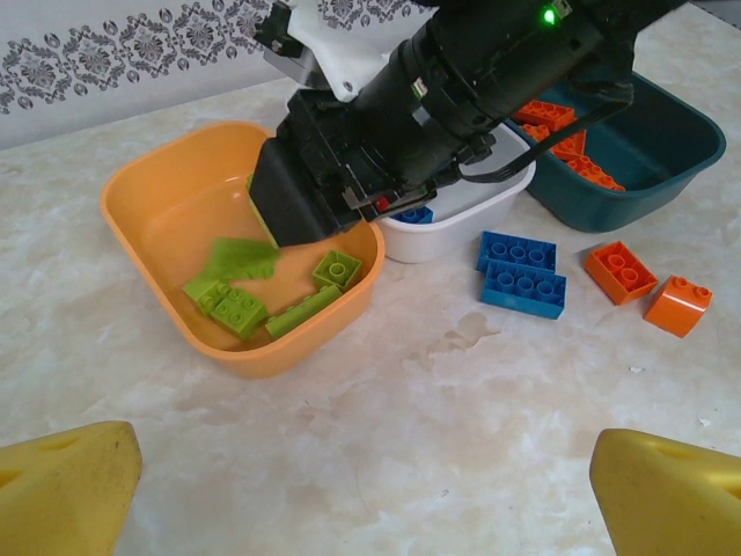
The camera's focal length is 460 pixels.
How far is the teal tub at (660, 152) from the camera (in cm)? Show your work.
True span ≈ 16.6 cm
Edge pixels: (561, 219), (689, 105)
Apparent span = sqrt((689 - 561)^2 + (219 - 105)^2) = 171 px
Distance = focal length * true span / apparent span = 460 * 16.6 / 171 = 44.7 cm
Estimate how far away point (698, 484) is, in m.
0.069
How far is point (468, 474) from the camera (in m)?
0.310
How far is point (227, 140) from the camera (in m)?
0.443
